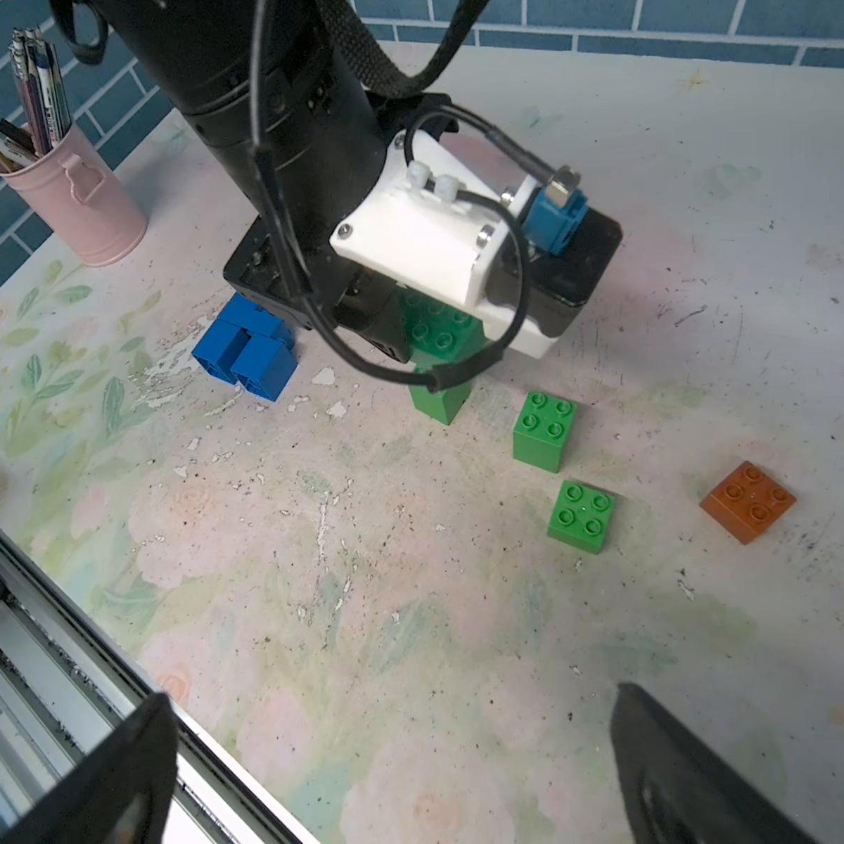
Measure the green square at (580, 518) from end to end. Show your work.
Actual span ≈ 3.5 cm
Edges: (572, 545), (591, 487)
Span in pixels = sqrt((591 - 572)^2 + (545 - 487)^2) = 61 px
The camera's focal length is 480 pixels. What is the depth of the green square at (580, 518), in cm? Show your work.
Distance = focal length * actual span / span in pixels = 480 * 3.5 / 61 = 27.5 cm
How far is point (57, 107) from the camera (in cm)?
46.7
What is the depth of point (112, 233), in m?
0.542
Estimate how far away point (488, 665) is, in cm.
28.5
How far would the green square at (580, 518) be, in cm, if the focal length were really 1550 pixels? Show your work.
Distance = focal length * actual span / span in pixels = 1550 * 3.5 / 61 = 88.9 cm
